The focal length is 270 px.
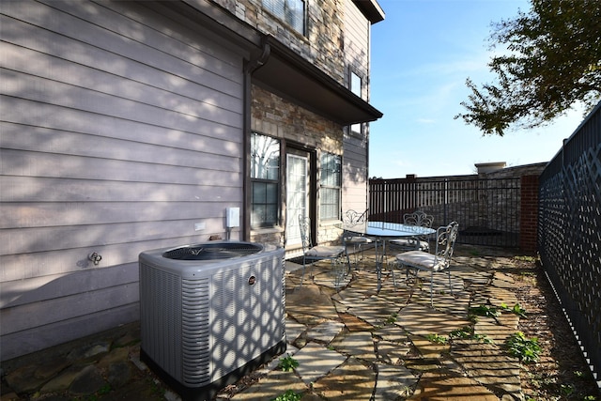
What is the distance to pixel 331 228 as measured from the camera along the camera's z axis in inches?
235

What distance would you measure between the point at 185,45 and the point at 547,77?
661 centimetres

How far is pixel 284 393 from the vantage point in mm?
1601

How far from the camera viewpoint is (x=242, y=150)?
351cm

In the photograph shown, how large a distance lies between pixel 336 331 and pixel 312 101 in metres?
4.04

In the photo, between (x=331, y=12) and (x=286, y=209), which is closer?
(x=286, y=209)

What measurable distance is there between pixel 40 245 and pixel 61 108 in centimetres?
104

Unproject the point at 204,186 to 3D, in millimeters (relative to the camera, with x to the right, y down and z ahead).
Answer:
(-1095, -160, 3084)

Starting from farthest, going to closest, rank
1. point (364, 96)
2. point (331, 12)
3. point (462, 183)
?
1. point (462, 183)
2. point (364, 96)
3. point (331, 12)

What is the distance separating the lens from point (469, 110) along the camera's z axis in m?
6.86

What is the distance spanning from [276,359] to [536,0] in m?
7.70

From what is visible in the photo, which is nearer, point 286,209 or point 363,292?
point 363,292

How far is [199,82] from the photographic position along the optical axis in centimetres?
303

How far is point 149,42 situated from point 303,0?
3705 millimetres

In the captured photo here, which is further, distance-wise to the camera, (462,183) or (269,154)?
(462,183)

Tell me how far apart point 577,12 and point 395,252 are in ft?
17.1

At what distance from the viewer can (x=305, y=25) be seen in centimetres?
514

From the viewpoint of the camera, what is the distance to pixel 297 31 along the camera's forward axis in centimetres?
489

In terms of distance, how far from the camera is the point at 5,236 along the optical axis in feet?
6.02

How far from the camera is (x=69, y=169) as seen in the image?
211 cm

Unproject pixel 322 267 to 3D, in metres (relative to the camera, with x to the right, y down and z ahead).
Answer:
(0.38, 1.14, 4.62)

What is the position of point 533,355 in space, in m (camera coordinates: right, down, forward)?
(1.72, 1.14, 2.00)

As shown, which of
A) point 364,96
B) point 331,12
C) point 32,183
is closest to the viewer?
point 32,183
